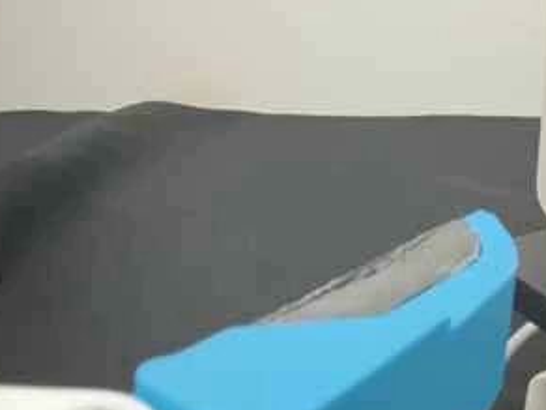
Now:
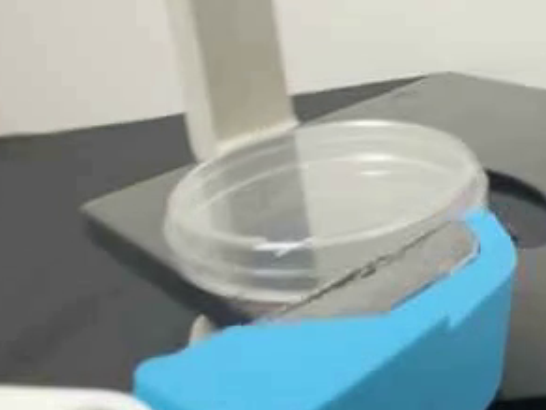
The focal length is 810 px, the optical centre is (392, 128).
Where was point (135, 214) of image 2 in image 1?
[541, 273]
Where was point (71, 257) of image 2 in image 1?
[307, 247]
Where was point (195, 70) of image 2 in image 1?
out of view
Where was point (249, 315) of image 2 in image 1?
out of view
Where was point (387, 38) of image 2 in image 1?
out of view
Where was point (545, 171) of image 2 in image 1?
out of view
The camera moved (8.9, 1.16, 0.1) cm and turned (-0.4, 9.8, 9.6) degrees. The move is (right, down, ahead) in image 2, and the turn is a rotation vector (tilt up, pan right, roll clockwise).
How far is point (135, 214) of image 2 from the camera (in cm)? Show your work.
Same point in image 1: (541, 273)
Lens distortion: small
Corrected for the turn = (541, 273) rotated by (0.4, -9.8, -9.6) degrees = (422, 250)
Shift in x = 422 − 135 = 287 px
Pixels from centre = 422 − 392 = 30 px
Depth = (focal length × move right − pixels from centre × move ahead) / shift = (810 × 8.9 − 30 × 0.1) / 287 = (7209 − 3) / 287 = 7206 / 287 = 25.1 cm
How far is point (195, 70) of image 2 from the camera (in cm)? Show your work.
Same point in image 1: out of view, so can't triangulate
Depth ≈ 31.6 cm
